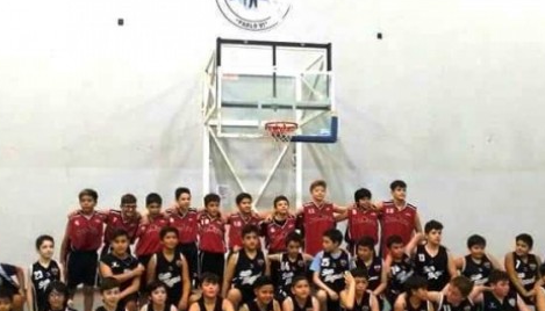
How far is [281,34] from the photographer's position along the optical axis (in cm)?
1105

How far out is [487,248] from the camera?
11.3 meters

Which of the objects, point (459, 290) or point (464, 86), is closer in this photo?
point (459, 290)

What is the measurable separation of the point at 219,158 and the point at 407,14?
373 centimetres

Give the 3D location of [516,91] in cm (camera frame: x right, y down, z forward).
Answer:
(389, -103, 1159)

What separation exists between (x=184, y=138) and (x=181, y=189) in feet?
11.2

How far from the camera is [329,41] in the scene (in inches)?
436

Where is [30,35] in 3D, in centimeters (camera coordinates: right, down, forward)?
(-343, -170, 1040)

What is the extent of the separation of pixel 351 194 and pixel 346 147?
70 cm

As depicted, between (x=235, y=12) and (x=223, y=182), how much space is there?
259 centimetres

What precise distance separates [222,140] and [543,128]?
516 centimetres

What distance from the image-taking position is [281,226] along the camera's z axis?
24.5ft

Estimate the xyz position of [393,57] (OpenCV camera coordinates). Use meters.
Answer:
(1.87, -1.52, 11.27)

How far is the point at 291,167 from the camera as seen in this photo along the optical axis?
35.2 feet

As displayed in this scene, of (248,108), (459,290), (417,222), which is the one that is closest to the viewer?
(459,290)

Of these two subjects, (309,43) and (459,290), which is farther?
(309,43)

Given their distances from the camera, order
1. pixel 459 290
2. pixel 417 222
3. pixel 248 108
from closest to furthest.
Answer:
pixel 459 290 < pixel 417 222 < pixel 248 108

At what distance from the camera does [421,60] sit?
11349 millimetres

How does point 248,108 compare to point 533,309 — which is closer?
point 533,309

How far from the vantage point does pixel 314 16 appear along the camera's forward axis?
36.4 ft

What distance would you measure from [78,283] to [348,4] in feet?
20.1

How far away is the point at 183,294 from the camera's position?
21.6ft

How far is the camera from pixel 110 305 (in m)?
5.72
